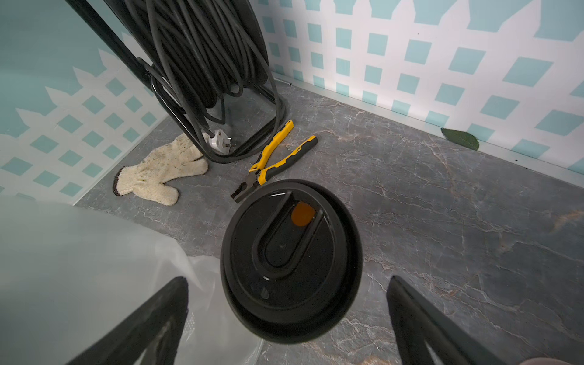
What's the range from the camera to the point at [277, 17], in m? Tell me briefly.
The camera is separated from the point at [277, 17] by 0.412 metres.
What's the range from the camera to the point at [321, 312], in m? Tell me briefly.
The camera is separated from the point at [321, 312] by 0.106 metres.
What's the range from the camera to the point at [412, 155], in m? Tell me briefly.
The camera is separated from the point at [412, 155] by 0.318 metres.
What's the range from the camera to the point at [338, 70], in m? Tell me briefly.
The camera is separated from the point at [338, 70] by 0.408 metres.
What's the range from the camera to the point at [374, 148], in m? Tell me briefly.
The camera is separated from the point at [374, 148] by 0.338 metres.
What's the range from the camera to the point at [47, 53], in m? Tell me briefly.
The camera is separated from the point at [47, 53] by 0.390 metres.
